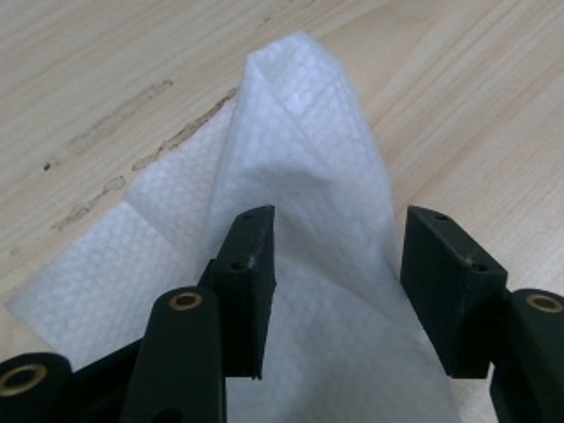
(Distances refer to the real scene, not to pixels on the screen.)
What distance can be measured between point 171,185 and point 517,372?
0.112 m

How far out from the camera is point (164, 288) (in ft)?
0.378

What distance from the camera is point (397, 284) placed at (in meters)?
0.094

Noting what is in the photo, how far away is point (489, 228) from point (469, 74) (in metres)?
0.060

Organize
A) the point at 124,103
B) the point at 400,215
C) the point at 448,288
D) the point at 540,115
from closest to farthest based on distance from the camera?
the point at 448,288
the point at 400,215
the point at 540,115
the point at 124,103

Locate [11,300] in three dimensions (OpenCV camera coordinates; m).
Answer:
(-0.087, 0.029, 0.129)

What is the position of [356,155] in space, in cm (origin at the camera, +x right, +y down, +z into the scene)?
(2.2, -1.6, 11.2)

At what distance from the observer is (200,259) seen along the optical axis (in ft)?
0.341

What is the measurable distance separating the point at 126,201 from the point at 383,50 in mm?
111

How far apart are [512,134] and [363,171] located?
0.204 feet

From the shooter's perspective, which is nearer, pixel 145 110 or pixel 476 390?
pixel 476 390

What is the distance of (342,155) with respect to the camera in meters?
0.113

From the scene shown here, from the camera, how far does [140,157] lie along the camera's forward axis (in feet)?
0.463

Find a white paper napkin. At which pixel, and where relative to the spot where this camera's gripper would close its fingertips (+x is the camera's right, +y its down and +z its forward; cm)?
[304,185], offset (-1.1, -1.5, -0.6)

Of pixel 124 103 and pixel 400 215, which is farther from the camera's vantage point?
pixel 124 103

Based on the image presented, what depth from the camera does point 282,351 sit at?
91 mm

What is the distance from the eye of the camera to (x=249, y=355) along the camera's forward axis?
73mm

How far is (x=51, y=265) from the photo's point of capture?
0.131 metres
